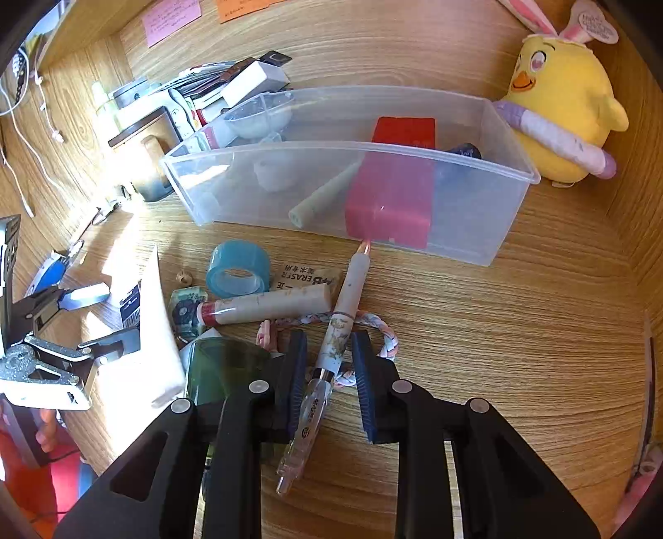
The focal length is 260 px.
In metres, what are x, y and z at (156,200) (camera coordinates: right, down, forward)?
(-0.234, -0.103, 0.287)

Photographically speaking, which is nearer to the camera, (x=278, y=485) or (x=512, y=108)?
(x=278, y=485)

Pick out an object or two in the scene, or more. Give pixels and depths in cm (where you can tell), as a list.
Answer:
- pen (332, 361): 11.3 cm
- clear bin (489, 248)
- capped tube (265, 307): 13.4 cm

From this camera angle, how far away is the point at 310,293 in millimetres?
129

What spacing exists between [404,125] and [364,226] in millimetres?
116

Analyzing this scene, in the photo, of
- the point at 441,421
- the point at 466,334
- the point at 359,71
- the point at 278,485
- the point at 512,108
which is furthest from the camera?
the point at 359,71

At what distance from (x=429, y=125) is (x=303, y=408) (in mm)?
231

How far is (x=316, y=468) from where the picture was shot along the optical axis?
0.312 ft

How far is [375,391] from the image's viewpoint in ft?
0.243

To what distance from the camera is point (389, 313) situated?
14.0cm

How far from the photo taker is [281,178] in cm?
14.9

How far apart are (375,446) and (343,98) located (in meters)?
0.292

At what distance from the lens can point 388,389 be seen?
7.5cm

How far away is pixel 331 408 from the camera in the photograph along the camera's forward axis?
0.113 meters

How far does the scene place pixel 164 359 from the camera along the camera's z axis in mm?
120

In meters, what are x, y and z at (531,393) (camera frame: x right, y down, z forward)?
(0.109, 0.063, 0.093)

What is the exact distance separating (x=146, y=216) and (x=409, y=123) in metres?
0.325

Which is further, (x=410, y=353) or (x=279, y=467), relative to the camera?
(x=410, y=353)
